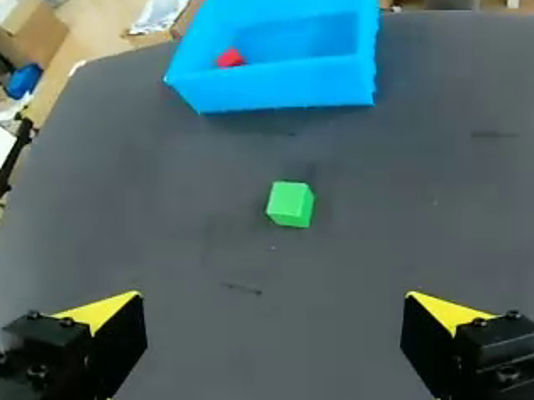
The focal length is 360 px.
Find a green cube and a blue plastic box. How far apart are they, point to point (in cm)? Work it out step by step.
Green cube: pixel (292, 200), depth ≈ 29.7 cm
Blue plastic box: pixel (302, 27), depth ≈ 43.8 cm
Gap across the image ≈ 21.2 cm
Depth gap = 43.8 − 29.7 = 14.1 cm
Total distance = √(gap across the image² + depth gap²) = √(21.2² + 14.1²) = 25.5 cm
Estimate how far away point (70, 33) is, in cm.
272.5
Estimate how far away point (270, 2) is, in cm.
43.2
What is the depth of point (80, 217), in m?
0.420
